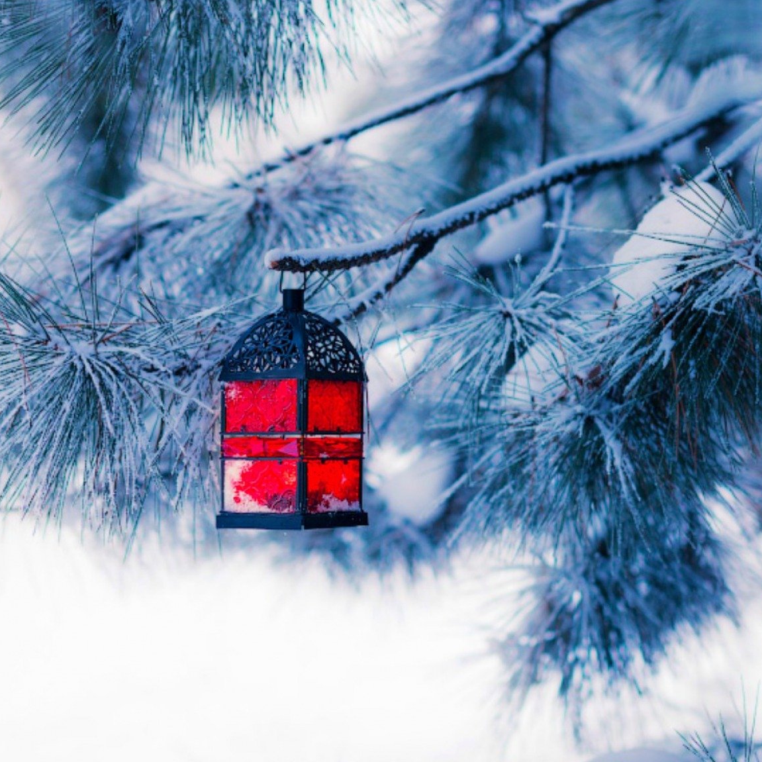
Question: Quick check: width of the red lantern at <290, 424>?
Answer: 0.13 metres.

Question: Is the black metal lantern frame at <303, 365>'s width under 0.19 metres?
Answer: Yep.

Question: length the lantern base at <291, 521> please
Answer: 0.13 metres.

Question: The red lantern at <290, 424> length?
Answer: 0.21 metres.

